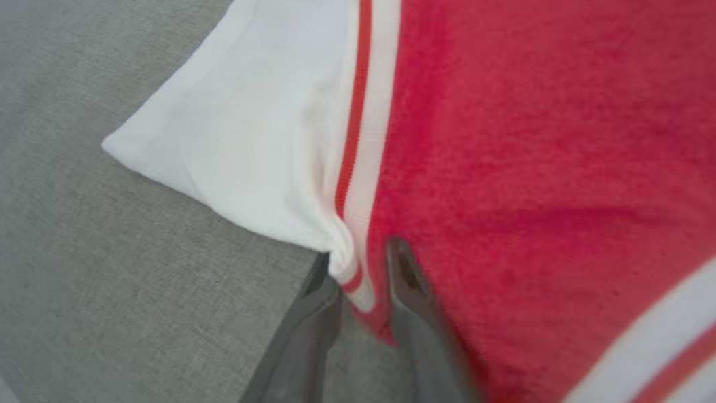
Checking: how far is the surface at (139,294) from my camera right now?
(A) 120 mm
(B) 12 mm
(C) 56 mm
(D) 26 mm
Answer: (A)
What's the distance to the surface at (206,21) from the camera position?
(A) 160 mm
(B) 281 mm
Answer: (A)
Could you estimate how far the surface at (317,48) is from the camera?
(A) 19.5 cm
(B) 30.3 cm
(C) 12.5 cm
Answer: (C)
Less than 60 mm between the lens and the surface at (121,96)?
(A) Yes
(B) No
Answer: (B)
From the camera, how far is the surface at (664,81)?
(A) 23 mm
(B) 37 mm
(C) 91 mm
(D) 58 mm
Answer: (C)
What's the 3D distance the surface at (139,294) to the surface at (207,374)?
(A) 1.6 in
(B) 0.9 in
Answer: (A)
